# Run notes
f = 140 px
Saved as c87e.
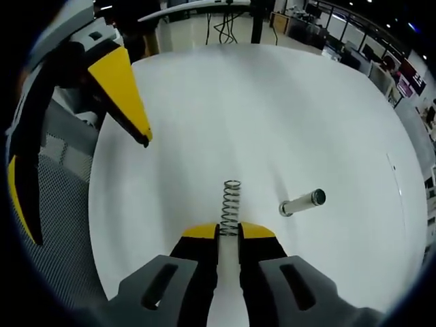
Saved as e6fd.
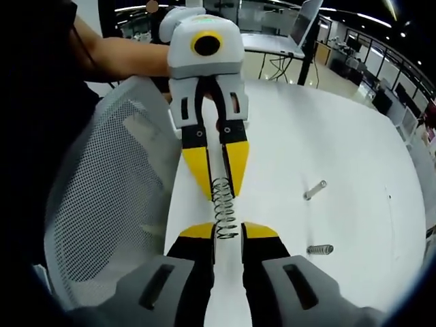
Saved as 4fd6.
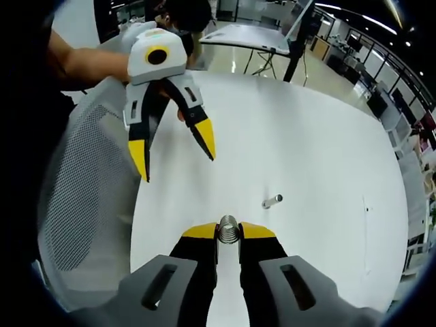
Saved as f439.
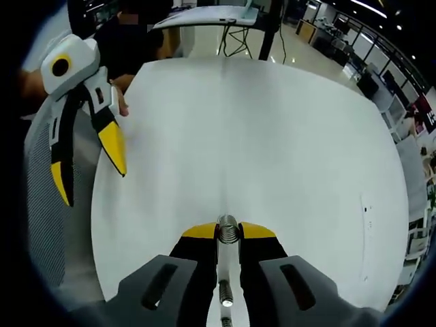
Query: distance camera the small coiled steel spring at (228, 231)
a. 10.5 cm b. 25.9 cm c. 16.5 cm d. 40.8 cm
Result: a.
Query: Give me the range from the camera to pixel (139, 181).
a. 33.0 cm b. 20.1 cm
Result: b.
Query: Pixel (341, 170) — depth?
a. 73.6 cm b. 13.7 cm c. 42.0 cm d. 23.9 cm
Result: d.
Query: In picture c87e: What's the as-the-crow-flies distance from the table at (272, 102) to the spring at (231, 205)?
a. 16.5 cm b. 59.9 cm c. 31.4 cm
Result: a.
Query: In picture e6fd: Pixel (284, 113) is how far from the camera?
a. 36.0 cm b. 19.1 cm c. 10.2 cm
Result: a.
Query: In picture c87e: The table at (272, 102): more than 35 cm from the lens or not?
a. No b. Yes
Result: a.
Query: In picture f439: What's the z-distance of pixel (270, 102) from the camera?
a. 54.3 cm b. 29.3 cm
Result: b.
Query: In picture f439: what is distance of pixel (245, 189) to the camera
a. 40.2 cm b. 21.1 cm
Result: b.
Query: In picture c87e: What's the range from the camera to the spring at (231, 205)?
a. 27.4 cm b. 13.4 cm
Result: b.
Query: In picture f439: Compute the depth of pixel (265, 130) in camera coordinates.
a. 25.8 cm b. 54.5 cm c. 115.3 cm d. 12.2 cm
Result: a.
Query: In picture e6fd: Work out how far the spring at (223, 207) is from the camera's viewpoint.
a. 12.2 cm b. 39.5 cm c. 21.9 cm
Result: a.
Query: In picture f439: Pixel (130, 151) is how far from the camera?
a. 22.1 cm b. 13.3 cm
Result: a.
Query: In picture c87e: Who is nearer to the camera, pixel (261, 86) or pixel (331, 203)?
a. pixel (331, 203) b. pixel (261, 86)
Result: a.
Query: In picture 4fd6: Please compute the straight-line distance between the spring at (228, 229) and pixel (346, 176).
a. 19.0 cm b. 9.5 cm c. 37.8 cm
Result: c.
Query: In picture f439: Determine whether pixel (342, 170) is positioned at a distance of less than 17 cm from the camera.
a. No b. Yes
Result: a.
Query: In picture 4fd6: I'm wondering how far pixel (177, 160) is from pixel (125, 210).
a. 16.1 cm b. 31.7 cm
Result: a.
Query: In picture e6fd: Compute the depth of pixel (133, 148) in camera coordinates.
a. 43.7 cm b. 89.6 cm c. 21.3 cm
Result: c.
